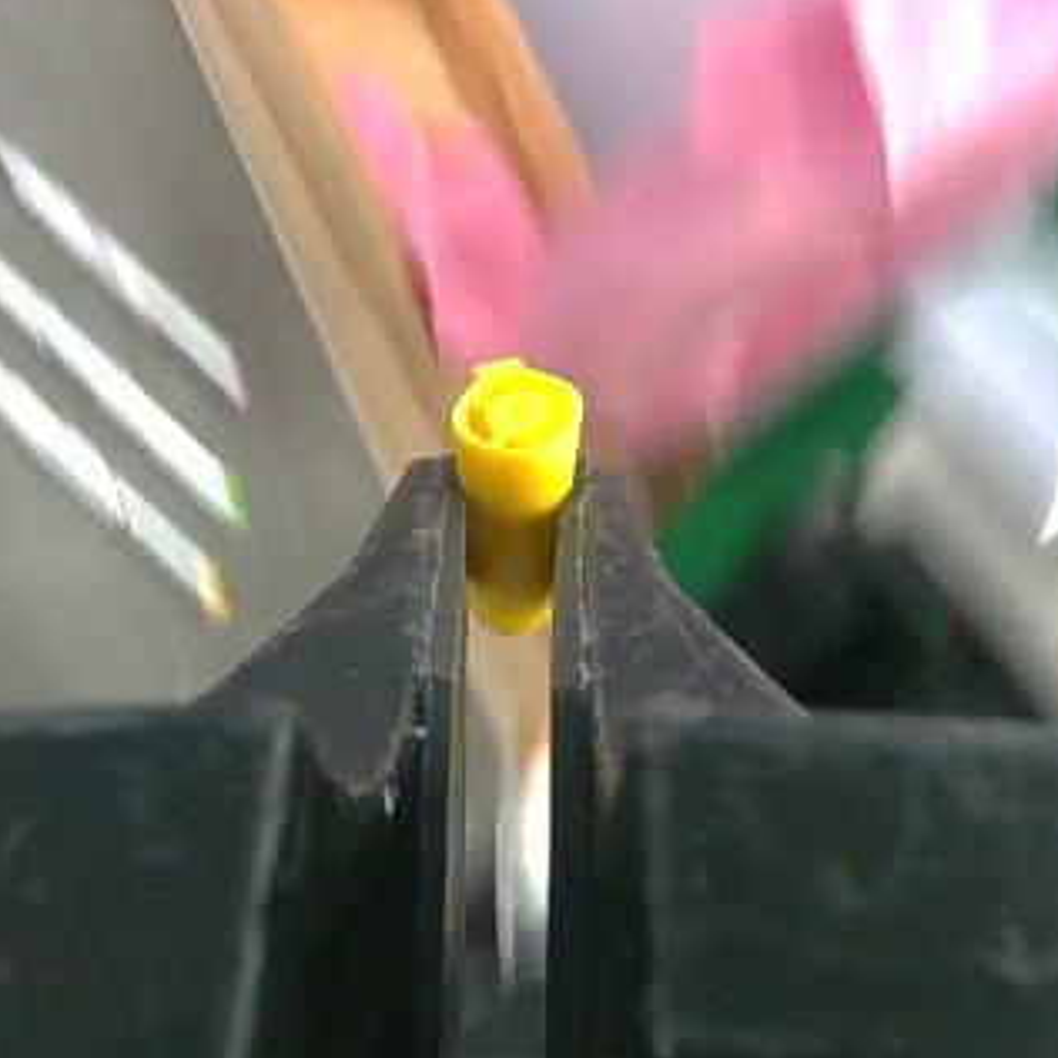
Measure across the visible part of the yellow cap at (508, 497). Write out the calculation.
Physical size: about 1.0 cm
Edges: (463, 497), (567, 497)
Size in pixels = 567 - 463 = 104 px
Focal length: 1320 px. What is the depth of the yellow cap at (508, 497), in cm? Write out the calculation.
Depth = focal length * physical size / size in pixels = 1320 * 1.0 / 104 = 12.7 cm
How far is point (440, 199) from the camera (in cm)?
67.1
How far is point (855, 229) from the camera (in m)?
0.46
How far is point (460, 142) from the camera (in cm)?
73.2
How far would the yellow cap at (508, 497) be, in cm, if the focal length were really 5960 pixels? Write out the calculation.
Depth = focal length * physical size / size in pixels = 5960 * 1.0 / 104 = 57.3 cm
